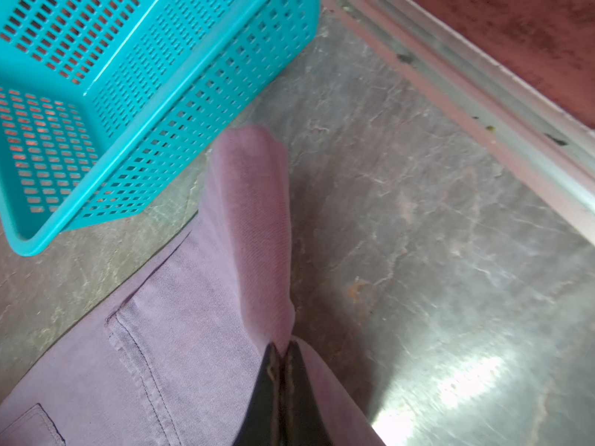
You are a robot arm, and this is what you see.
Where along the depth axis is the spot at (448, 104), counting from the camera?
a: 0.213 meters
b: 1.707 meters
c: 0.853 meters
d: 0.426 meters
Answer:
a: 0.213 meters
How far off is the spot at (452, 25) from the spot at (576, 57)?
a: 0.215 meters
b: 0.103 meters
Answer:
b: 0.103 meters
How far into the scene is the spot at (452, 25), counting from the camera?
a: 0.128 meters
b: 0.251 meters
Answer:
b: 0.251 meters
